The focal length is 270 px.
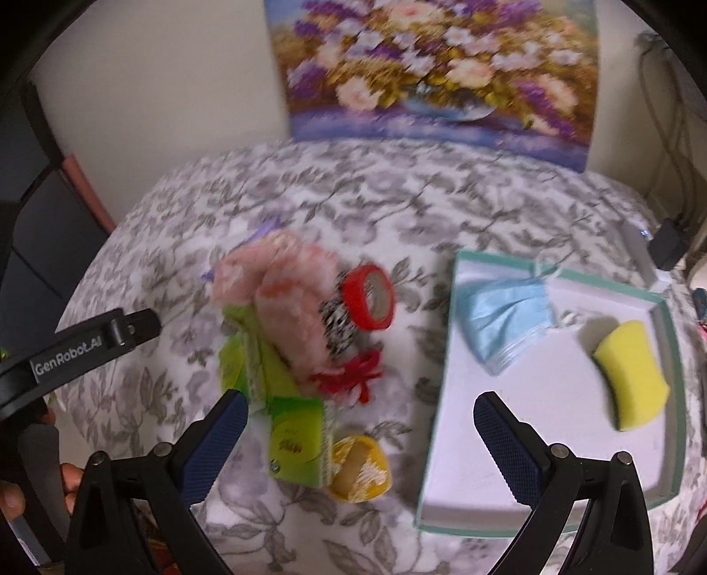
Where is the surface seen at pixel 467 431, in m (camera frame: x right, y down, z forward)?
(0.085, 0.105, 0.169)

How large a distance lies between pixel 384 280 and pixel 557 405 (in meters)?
0.189

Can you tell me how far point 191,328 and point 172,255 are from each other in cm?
16.6

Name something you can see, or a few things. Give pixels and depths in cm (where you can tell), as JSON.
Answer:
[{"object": "yellow roll", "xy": [360, 467], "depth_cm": 15.5}, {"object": "pink fluffy cloth", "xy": [292, 301], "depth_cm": 18.2}, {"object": "yellow sponge", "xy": [632, 376]}, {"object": "blue face mask", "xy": [504, 319], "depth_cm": 18.6}, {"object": "flower painting", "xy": [438, 71]}, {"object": "red bow", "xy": [349, 381], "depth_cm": 18.9}]

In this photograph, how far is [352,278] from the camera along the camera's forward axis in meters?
0.215

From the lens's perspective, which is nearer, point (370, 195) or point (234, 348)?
point (234, 348)

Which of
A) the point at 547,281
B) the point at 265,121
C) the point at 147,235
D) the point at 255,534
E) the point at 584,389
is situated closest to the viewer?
the point at 255,534

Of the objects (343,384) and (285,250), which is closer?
(343,384)

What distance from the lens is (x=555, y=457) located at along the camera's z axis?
5.2 cm

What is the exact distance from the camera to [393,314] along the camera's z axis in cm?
23.7

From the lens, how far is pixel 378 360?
201 mm

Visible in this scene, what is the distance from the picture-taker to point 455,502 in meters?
0.138

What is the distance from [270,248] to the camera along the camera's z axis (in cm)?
21.8

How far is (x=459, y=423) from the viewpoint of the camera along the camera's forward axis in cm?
17.3

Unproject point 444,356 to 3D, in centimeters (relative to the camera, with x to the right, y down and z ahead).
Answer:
(7.5, 5.6, 21.1)

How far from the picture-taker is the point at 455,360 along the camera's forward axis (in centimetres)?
20.3

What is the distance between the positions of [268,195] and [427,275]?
0.282 m

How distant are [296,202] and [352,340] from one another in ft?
0.745
